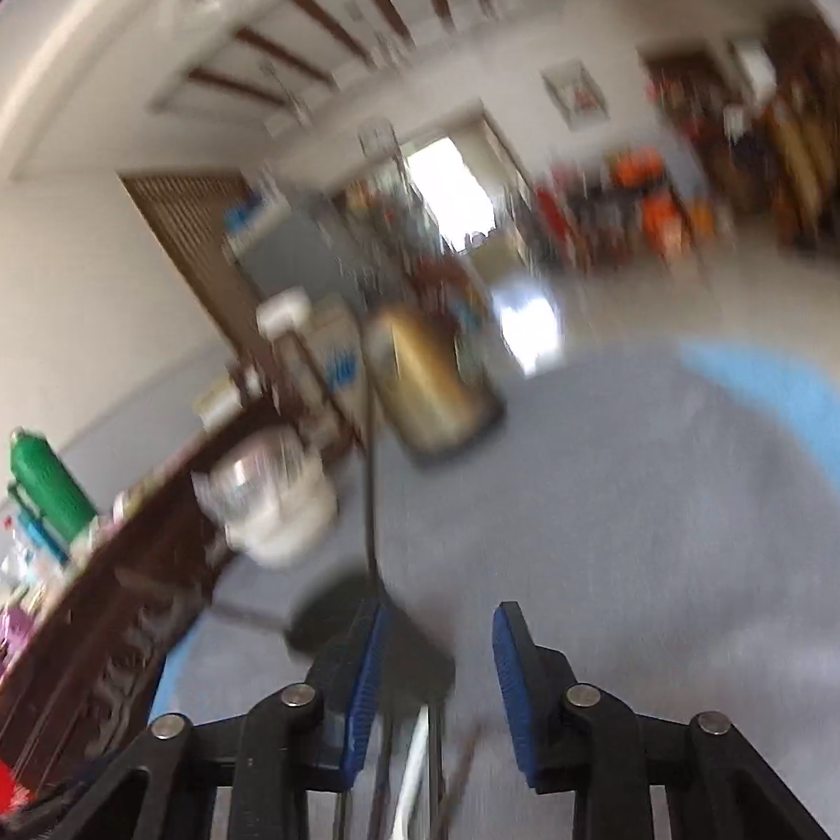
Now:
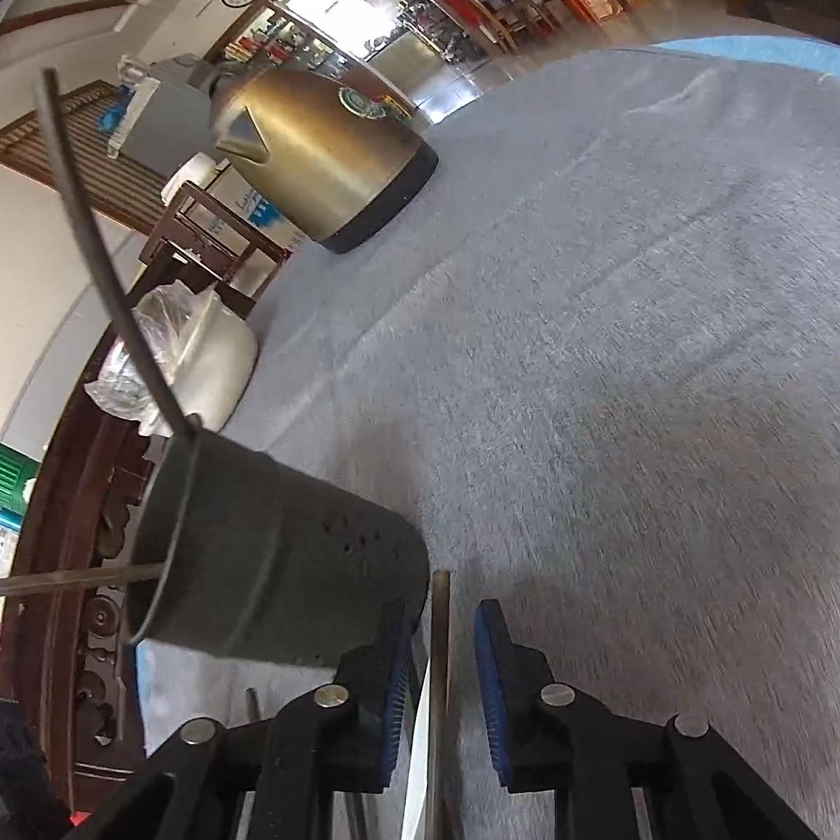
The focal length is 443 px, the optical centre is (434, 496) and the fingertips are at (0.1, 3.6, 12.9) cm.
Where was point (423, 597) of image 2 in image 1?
[447, 685]
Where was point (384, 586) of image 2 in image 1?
[415, 673]
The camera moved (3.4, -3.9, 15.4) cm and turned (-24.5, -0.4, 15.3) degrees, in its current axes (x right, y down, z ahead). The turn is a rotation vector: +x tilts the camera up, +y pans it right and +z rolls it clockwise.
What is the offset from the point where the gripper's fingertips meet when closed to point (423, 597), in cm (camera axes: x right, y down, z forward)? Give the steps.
Same point in image 1: (447, 685)
Lens distortion: too large to triangulate
Depth by eye: about 17.5 cm
Right of the camera = (x - centre x) * depth / focal length = (423 - 434) * 17.5 / 443 = -0.4 cm
Down from the camera = (y - centre y) * depth / focal length = (597 - 496) * 17.5 / 443 = 4.0 cm
From the fingertips = (right, down, depth) - fingertips = (-0.4, 4.0, 17.5) - (0.1, 3.6, 12.9) = (-0.5, 0.4, 4.6) cm
Would closing now pinch that exact spot? no
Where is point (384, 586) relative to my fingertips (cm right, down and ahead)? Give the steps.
Same point in image 1: (415, 673)
Lens distortion: too large to triangulate
Depth by eye: about 16.3 cm
Right of the camera = (x - centre x) * depth / focal length = (384 - 434) * 16.3 / 443 = -1.8 cm
Down from the camera = (y - centre y) * depth / focal length = (586 - 496) * 16.3 / 443 = 3.3 cm
From the fingertips = (right, down, depth) - fingertips = (-1.8, 3.3, 16.3) - (0.1, 3.6, 12.9) = (-1.9, -0.3, 3.4) cm
Would closing now pinch that exact spot? no
